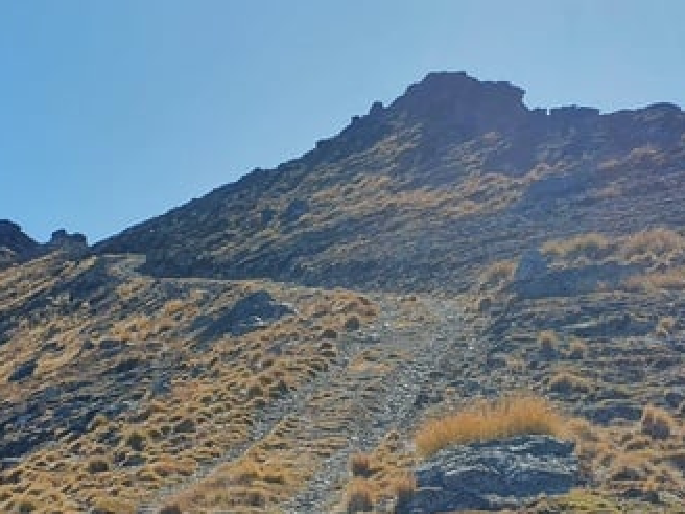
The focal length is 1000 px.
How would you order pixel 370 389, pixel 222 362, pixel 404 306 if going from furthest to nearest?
pixel 404 306
pixel 222 362
pixel 370 389

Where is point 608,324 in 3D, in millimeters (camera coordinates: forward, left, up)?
(33937, -8857, -2328)

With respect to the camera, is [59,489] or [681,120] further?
[681,120]

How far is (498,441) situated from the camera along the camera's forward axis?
72.5ft

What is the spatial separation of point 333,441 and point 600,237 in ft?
84.7

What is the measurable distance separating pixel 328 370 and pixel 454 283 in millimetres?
17324

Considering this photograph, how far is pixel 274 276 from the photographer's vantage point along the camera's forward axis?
6854 cm

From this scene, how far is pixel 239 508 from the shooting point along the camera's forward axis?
2219cm

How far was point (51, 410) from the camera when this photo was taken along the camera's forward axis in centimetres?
3885

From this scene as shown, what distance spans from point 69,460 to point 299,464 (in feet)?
28.9

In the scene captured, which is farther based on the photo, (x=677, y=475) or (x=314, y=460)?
(x=314, y=460)

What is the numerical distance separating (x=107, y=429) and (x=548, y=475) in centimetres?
1926

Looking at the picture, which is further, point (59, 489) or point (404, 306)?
point (404, 306)

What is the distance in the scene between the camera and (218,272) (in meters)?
73.1

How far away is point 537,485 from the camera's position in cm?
1919

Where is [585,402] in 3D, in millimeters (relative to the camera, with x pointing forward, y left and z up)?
(26659, -6392, -3879)

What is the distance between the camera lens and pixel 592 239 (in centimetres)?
4967

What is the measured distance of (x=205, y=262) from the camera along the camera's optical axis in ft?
255

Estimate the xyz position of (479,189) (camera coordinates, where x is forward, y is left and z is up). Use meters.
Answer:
(78.51, -10.47, 5.14)

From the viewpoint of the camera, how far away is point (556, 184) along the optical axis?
71195 millimetres

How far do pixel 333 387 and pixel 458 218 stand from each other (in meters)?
36.2

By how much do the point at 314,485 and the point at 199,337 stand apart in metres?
24.0

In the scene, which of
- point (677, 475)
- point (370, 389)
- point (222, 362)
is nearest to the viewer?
point (677, 475)
